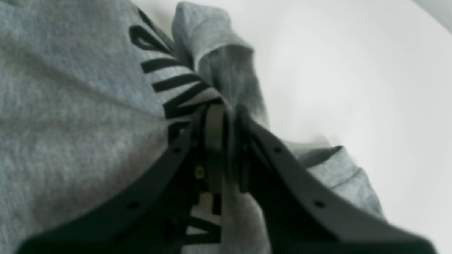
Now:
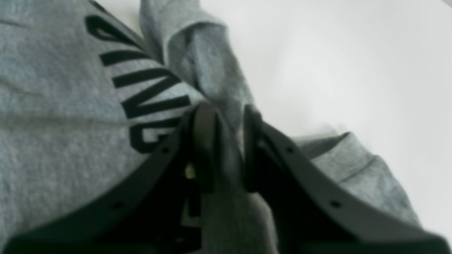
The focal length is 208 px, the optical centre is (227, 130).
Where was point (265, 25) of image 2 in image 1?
[287, 38]
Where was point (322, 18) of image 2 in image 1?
[340, 37]
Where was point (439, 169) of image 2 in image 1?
[420, 189]
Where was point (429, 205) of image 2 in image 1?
[407, 219]
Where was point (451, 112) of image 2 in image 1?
[438, 140]
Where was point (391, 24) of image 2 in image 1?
[400, 51]
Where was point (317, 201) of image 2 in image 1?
on the gripper
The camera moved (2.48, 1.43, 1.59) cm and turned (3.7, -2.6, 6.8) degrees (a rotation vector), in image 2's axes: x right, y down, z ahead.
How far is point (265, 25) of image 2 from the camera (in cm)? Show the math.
In image 1: (287, 38)
Lens distortion: small
With the camera's turn undone = (287, 38) rotated by (-3.7, 2.6, -6.8) degrees = (285, 46)
Parallax in y = 46 - 25 = 21 px
Pixels from centre = 46 - 130 = -84 px
Depth = (focal length × move down - pixels from centre × move ahead) / parallax = (208 × 1.43 - (-84) × 1.59) / 21 = (297.44 - (-133.56)) / 21 = 431 / 21 = 20.5 cm
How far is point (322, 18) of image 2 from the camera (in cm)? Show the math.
In image 1: (340, 37)
Lens distortion: small
With the camera's turn undone = (340, 37) rotated by (-3.7, 2.6, -6.8) degrees = (338, 38)
Parallax in y = 38 - 18 = 20 px
Pixels from centre = 38 - 130 = -92 px
Depth = (focal length × move down - pixels from centre × move ahead) / parallax = (208 × 1.43 - (-92) × 1.59) / 20 = (297.44 - (-146.28)) / 20 = 443.72 / 20 = 22.2 cm
